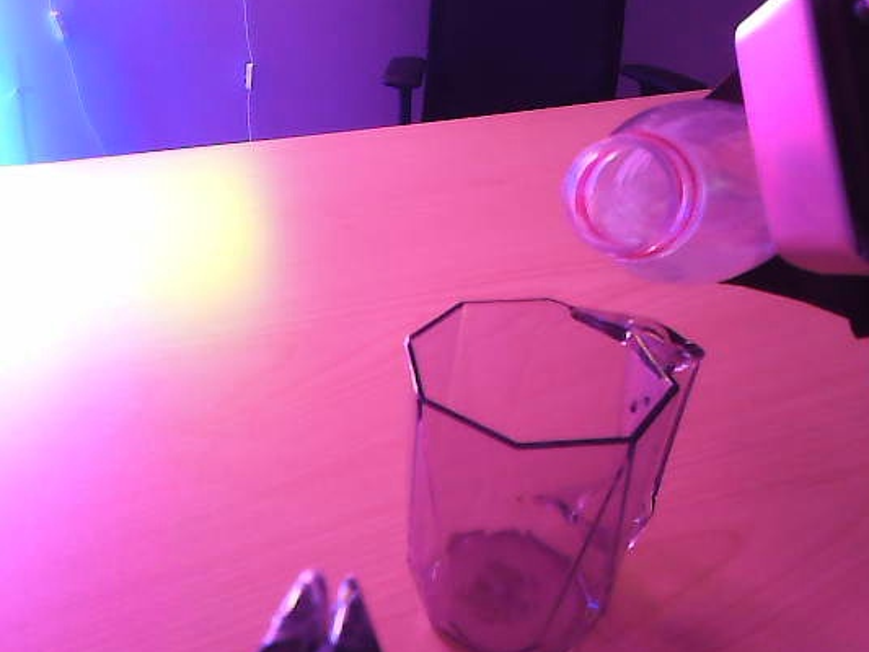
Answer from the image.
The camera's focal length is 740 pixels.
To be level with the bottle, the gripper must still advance 12.3 cm.
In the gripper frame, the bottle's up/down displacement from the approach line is 1.1 cm up.
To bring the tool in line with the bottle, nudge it right.
